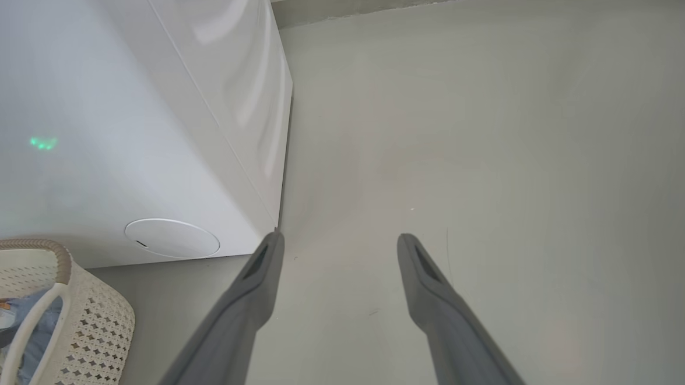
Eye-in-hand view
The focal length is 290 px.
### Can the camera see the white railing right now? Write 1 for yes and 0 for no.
0

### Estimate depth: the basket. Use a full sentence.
The basket appears at a camera distance of 29 centimetres.

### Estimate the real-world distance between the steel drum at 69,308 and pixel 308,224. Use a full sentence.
I don't see any steel drum in this image.

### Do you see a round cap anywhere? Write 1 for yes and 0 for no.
1

